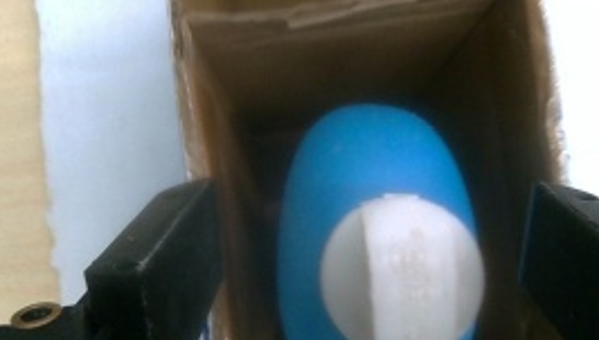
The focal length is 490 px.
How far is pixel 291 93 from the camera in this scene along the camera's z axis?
20.6 cm

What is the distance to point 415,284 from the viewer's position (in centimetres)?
10.1

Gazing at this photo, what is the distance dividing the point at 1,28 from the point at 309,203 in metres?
0.301

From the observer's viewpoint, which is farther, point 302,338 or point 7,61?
point 7,61

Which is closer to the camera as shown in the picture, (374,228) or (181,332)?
(181,332)

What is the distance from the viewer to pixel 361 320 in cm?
10.3

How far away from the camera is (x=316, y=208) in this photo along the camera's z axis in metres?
0.136

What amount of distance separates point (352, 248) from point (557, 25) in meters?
0.271

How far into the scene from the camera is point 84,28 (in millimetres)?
324

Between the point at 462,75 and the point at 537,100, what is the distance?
0.052m

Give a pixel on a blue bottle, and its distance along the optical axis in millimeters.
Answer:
(372, 253), 104 millimeters

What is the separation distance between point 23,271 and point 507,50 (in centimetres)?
31.0

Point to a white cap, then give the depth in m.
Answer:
[401, 280], 0.102 m

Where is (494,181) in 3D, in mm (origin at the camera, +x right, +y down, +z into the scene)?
(66, 4, 162)

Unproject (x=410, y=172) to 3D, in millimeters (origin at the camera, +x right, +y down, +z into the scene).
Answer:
(30, 1, 132)

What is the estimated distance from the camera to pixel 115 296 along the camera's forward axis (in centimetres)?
7.0

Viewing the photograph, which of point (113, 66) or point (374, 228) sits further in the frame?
point (113, 66)

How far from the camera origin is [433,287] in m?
0.101

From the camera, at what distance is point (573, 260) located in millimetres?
83

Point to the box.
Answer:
(230, 151)
